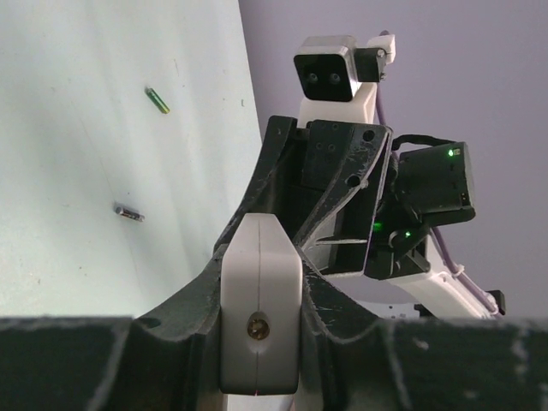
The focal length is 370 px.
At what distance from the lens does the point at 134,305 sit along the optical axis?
50.0 centimetres

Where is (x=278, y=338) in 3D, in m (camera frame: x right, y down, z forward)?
(0.001, 0.031, 0.087)

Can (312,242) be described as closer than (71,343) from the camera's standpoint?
No

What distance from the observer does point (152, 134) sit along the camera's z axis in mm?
535

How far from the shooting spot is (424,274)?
0.40 meters

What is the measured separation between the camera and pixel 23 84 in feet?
1.21

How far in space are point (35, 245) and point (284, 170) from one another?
28.8 centimetres

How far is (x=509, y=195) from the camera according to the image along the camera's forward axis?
0.73 metres

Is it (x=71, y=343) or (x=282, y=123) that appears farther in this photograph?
(x=282, y=123)

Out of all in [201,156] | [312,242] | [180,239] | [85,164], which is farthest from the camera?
[201,156]

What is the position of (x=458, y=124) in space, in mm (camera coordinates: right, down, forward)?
(360, -158, 721)

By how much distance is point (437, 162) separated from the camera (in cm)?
29.9

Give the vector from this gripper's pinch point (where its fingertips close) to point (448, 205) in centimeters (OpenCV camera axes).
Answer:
(14.6, -1.9, 15.3)

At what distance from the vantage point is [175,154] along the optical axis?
1.896ft

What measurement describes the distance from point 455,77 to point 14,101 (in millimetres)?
703

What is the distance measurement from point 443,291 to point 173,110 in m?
0.46

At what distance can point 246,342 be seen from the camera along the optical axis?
86 mm

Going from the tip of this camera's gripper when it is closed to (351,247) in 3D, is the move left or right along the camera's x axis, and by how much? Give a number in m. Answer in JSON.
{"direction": "right", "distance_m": 0.056}

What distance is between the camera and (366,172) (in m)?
0.23

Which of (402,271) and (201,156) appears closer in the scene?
(402,271)

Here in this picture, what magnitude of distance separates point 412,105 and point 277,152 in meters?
0.58

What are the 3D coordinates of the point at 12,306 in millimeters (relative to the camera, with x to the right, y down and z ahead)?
(-259, 100, 357)

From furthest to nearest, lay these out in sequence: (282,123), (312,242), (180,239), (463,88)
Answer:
(463,88) > (180,239) > (282,123) > (312,242)

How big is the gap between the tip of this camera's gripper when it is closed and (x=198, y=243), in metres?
0.50

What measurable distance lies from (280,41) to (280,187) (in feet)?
2.08

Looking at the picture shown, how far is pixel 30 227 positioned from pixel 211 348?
0.38 meters

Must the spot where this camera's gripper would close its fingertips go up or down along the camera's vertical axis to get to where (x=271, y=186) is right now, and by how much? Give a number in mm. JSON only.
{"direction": "up", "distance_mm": 33}
